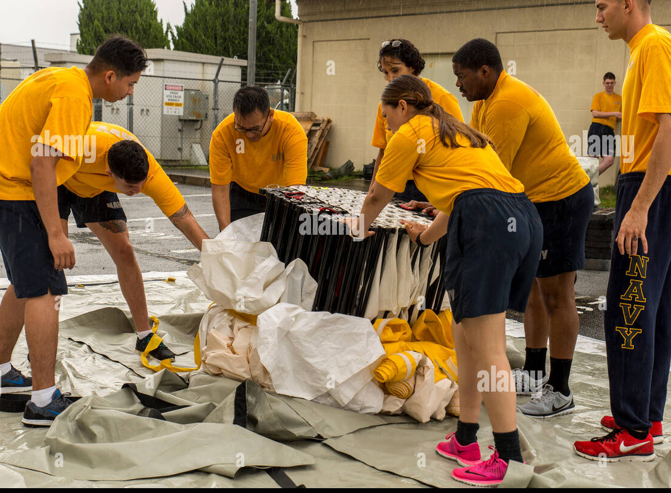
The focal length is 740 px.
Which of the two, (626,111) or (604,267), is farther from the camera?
(604,267)

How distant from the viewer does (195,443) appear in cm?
296

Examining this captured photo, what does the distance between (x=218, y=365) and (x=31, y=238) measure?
110 centimetres

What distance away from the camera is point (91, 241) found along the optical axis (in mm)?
8915

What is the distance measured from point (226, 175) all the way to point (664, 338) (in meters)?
2.86

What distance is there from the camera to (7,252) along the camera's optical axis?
11.3 feet

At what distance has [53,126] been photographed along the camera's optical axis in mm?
3210

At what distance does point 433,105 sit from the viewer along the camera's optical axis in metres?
3.09

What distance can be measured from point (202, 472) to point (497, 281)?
4.43 feet

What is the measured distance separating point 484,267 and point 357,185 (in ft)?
41.8

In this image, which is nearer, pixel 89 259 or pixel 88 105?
pixel 88 105

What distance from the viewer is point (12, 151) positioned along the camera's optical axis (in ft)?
11.0

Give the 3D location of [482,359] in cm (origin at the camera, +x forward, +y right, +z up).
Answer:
(292, 58, -44)

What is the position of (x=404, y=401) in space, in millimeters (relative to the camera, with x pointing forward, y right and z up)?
(3608, 336, -757)

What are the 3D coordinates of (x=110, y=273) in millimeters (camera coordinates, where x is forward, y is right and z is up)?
(6991, -2131, -257)

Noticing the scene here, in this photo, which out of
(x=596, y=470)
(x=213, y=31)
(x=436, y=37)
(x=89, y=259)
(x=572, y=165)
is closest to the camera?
(x=596, y=470)

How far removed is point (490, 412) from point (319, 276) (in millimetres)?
1270

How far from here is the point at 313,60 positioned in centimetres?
1803

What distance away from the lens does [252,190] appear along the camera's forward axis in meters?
5.12

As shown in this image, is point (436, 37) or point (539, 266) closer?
point (539, 266)

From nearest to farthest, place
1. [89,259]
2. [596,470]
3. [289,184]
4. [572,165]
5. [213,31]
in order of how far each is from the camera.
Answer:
[596,470]
[572,165]
[289,184]
[89,259]
[213,31]

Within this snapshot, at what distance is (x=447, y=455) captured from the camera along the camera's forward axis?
318 centimetres
